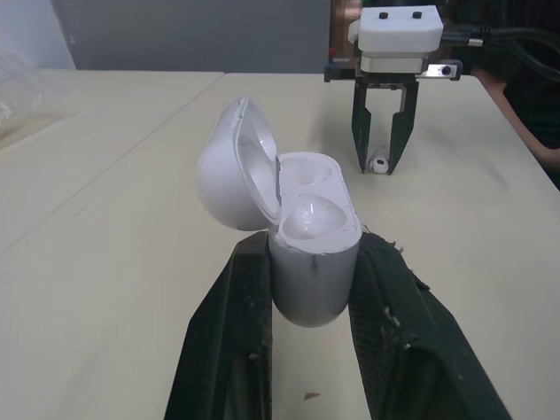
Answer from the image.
The surface at (127, 144) is how far from the surface at (395, 169)? Write numbers in words.
=> two hundred ninety-four millimetres
The surface at (353, 325) is how far from the camera? Write numbers in words.
=> eighty-two millimetres
Is the surface at (395, 169) nearer to the camera than the surface at (390, 265), or the other way round?
=> the surface at (390, 265)
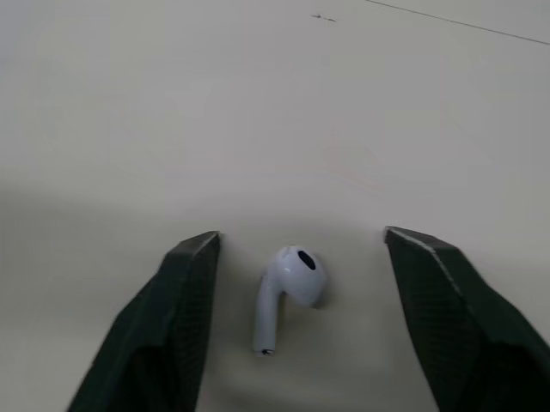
The surface at (286, 261) is how far from the surface at (346, 269)? Write numbers in words.
=> twenty-one millimetres
The surface at (395, 274) is how far from the camera? Write numbers in words.
=> ninety-two millimetres
Is the surface at (339, 21) nearer to the camera than the surface at (333, 319), or the other way round?
=> the surface at (333, 319)
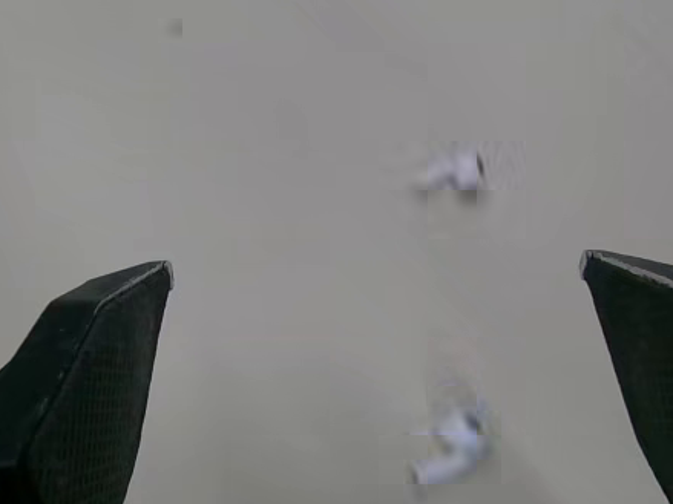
The surface at (82, 402) is how far from the surface at (115, 353)? Write numbers in words.
=> eleven millimetres
The surface at (123, 420) is how far from the camera? Write numbers in words.
=> eighty-one millimetres
Is the surface at (403, 457) nearer to the camera than the surface at (40, 334), or the other way round?
=> the surface at (40, 334)
